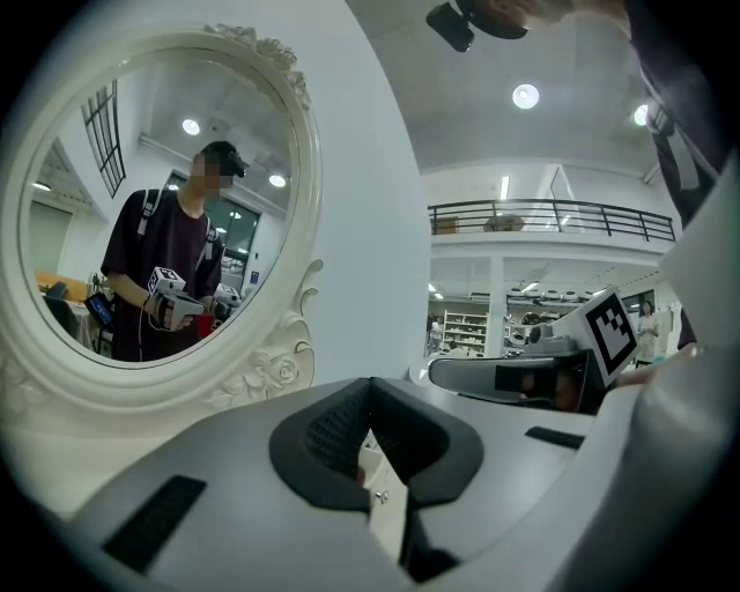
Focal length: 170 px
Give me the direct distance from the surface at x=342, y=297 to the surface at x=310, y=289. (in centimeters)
15.2 cm
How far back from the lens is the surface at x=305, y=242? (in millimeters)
327 mm
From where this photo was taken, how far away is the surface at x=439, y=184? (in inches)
161.3 in
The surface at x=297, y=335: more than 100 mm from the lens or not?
Yep
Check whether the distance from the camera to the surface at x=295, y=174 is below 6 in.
Nope
